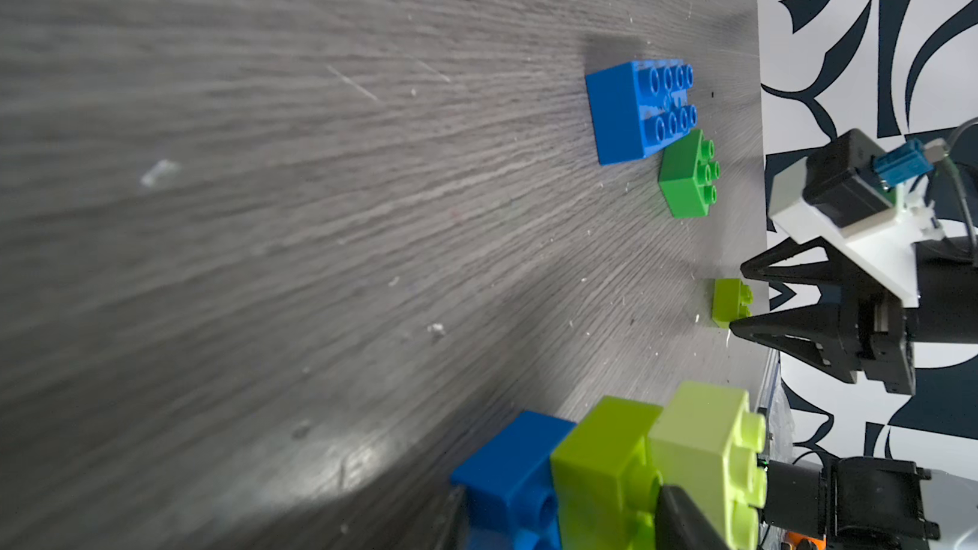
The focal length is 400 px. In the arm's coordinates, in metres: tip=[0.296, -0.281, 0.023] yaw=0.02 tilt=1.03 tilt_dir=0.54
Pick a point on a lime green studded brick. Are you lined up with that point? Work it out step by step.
Lime green studded brick: at (605, 479)
Going straight down, the gripper lands at: (549, 512)
Gap right in the image ≈ -0.006 m, after correcting for the viewing angle (in raw pixels, the point is right of the landing spot)
Gap up in the image ≈ 0.014 m
Image right, in the arm's axes = (cos(yaw), sin(yaw)) = (cos(0.02), sin(0.02)) = (1.000, 0.020)
Image up, in the arm's axes = (-sin(yaw), cos(yaw)) = (-0.020, 1.000)
Move = gap right · image right + gap up · image up = -0.006 · (1.000, 0.020) + 0.014 · (-0.020, 1.000) = (-0.006, 0.014) m
New position = tip + move = (0.296, -0.281) + (-0.006, 0.014) = (0.290, -0.267) m
Length of the move = √((-0.006)² + 0.014²) = 0.015 m
Lined up (within 0.02 m)? 0.015 < 0.02, so yes
